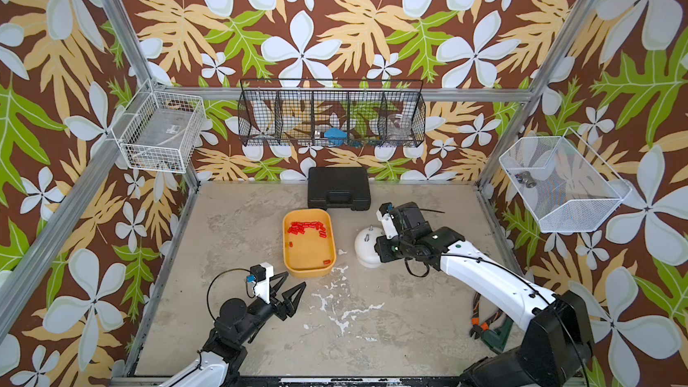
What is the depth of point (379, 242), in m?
0.757
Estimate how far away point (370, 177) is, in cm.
125.0
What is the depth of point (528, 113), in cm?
99.3
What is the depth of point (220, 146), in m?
1.126
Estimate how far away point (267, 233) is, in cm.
107.7
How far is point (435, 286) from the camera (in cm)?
94.8
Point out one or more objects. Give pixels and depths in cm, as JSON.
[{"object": "white mesh basket", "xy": [566, 186], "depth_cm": 82.9}, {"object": "red sleeve pile", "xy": [298, 227], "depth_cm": 108.1}, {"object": "black plastic tool case", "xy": [328, 186], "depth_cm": 116.2}]
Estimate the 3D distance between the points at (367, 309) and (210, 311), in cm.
47.7
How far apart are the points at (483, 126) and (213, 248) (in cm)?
103.6
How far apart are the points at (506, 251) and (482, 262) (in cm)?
67.0
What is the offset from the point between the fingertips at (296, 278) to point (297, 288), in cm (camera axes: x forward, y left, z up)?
-5.1, -0.8, -1.3
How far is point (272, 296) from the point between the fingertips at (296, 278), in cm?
8.9
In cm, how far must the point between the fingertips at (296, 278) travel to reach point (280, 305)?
10.3
